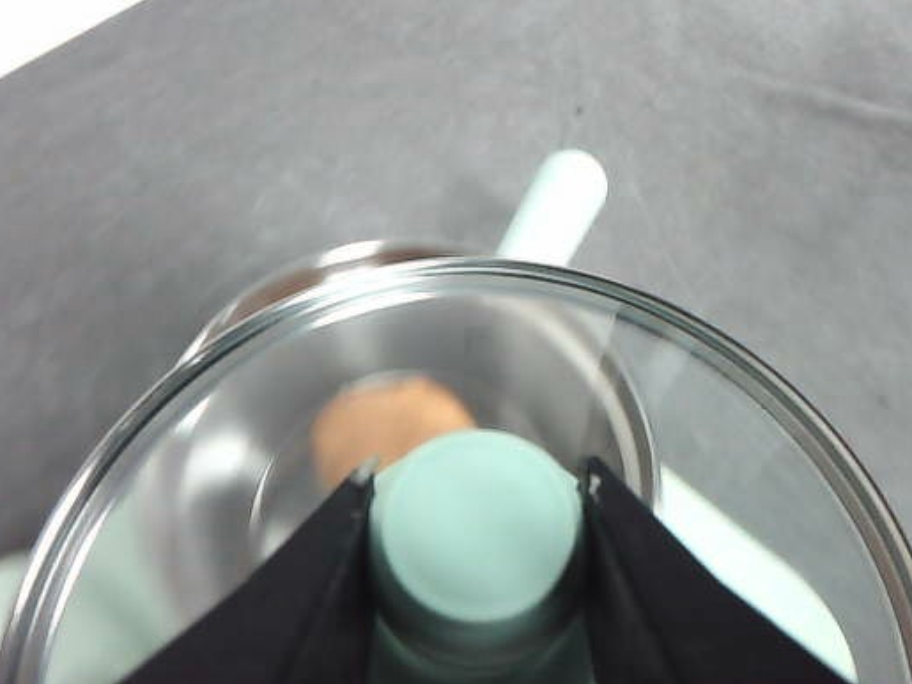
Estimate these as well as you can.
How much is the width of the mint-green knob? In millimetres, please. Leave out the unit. 26
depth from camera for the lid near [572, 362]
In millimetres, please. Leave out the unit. 178
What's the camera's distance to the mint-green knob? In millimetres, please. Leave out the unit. 106
